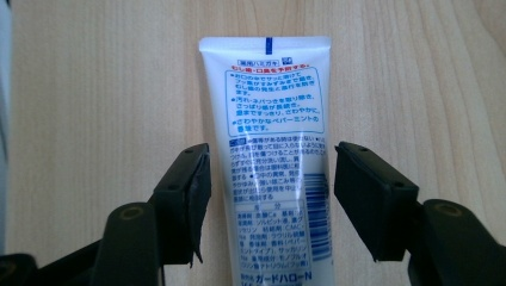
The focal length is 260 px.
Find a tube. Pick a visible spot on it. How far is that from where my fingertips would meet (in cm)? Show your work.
Where the fingertips would meet: at (273, 157), depth ≈ 11.2 cm
Tube: at (275, 148), depth ≈ 10.8 cm
Forward = object depth - fingertip depth = 10.8 - 11.2 = -0.4 cm
Right of the fingertips ≈ 0.0 cm
Down from the fingertips ≈ -0.4 cm
Total distance = √(forward² + right² + down²) = √((-0.4)² + 0.0² + (-0.4)²) = 0.6 cm
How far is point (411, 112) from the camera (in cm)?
13.2
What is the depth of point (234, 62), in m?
0.118
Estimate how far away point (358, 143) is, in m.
0.130
